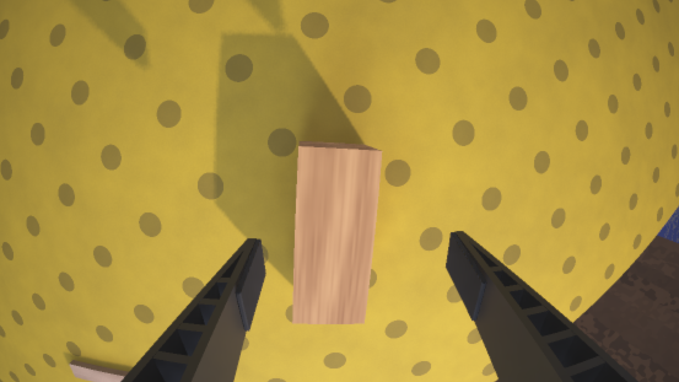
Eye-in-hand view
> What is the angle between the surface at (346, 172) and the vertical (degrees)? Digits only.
90
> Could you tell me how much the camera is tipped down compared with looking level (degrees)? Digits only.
76
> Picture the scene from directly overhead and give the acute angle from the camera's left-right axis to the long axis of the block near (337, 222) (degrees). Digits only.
86
